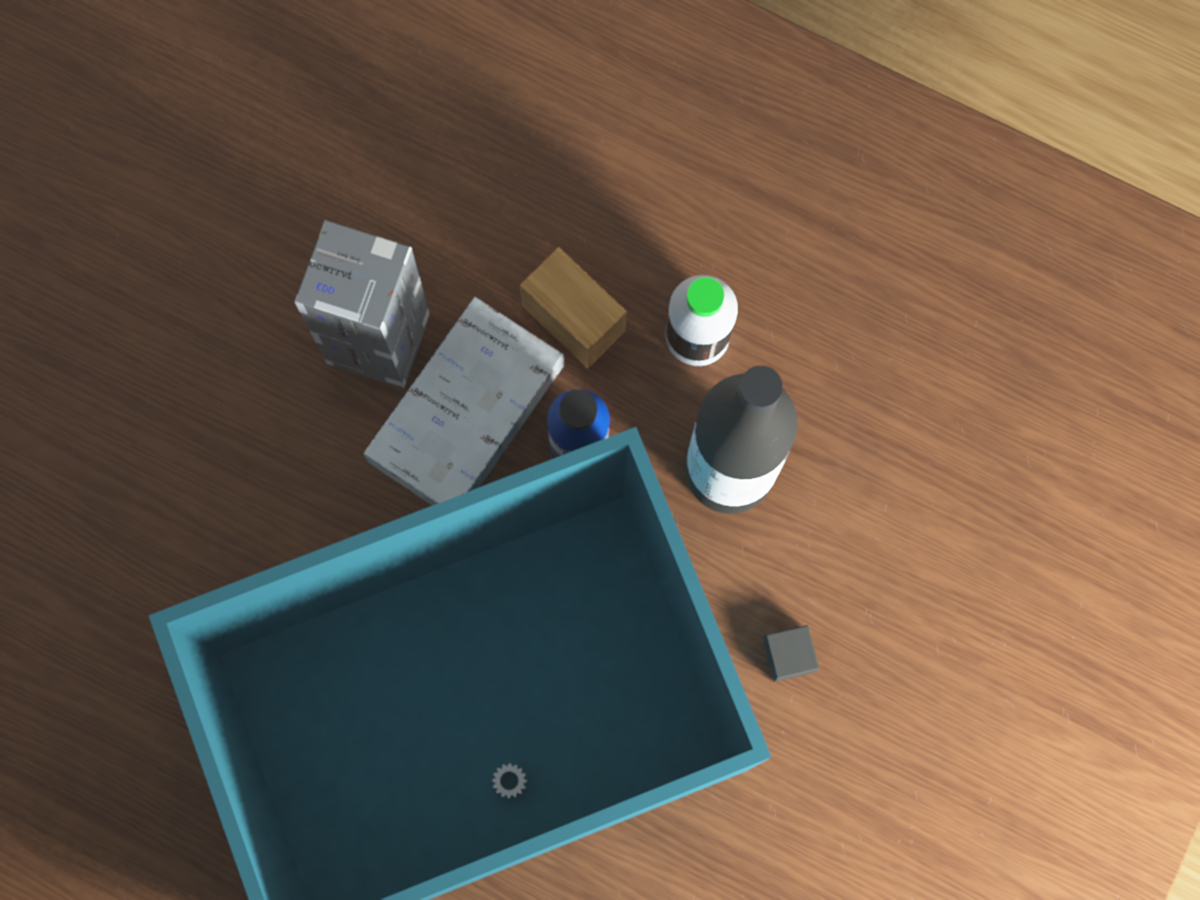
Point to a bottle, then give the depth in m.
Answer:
[576, 421], 1.548 m

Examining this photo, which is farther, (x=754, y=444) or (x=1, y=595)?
(x=1, y=595)

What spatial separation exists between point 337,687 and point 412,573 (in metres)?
0.114

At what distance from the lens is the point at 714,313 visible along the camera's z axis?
62.40 inches

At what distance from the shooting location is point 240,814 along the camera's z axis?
1.422 meters

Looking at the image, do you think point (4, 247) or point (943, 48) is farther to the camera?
point (943, 48)

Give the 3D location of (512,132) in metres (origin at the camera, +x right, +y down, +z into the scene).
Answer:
(-0.077, -0.280, 1.734)

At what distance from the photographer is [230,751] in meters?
1.488

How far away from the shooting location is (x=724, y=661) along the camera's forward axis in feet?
4.659

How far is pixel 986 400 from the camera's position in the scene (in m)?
1.688

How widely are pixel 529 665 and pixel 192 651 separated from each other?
29.0cm

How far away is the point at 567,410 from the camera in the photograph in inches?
61.02

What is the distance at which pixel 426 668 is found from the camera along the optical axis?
1.634 meters

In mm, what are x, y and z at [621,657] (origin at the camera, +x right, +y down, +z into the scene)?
(18, 173, 1637)

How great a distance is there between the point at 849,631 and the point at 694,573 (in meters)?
0.262

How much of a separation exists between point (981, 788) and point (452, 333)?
0.579 meters

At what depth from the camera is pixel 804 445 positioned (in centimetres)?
167.8

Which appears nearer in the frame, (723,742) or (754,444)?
(754,444)
